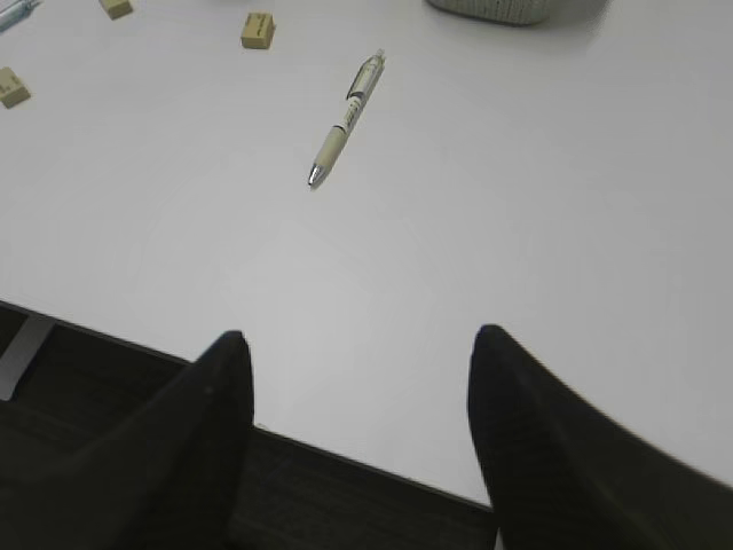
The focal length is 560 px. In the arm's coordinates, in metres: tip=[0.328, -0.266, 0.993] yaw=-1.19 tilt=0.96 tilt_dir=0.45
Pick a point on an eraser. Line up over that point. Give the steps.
Eraser: pixel (258, 31)
Going straight down, the gripper lands at: (392, 498)
Gap right in the picture ≈ -0.099 m
Gap up in the picture ≈ 0.364 m
Picture right, in the arm's axes = (cos(yaw), sin(yaw)) = (cos(-1.19), sin(-1.19)) = (0.372, -0.928)
Picture up, in the arm's axes = (-sin(yaw), cos(yaw)) = (0.928, 0.372)
Move = gap right × picture right + gap up × picture up = -0.099 × (0.372, -0.928) + 0.364 × (0.928, 0.372) = (0.301, 0.227) m
Goal = tip + move = (0.328, -0.266) + (0.301, 0.227) = (0.629, -0.039) m
Length of the move = √(0.301² + 0.227²) = 0.377 m
Lined up to begin with (within 0.02 m)? 0.377 ≥ 0.02, so no
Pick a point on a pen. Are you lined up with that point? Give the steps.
Pen: pixel (372, 68)
Going straight down, the gripper lands at: (392, 498)
Gap right in the picture ≈ -0.004 m
Gap up in the picture ≈ 0.318 m
Picture right, in the arm's axes = (cos(yaw), sin(yaw)) = (cos(-1.19), sin(-1.19)) = (0.372, -0.928)
Picture up, in the arm's axes = (-sin(yaw), cos(yaw)) = (0.928, 0.372)
Move = gap right × picture right + gap up × picture up = -0.004 × (0.372, -0.928) + 0.318 × (0.928, 0.372) = (0.294, 0.122) m
Goal = tip + move = (0.328, -0.266) + (0.294, 0.122) = (0.622, -0.144) m
Length of the move = √(0.294² + 0.122²) = 0.318 m
Lined up (within 0.02 m)? 0.318 ≥ 0.02, so no
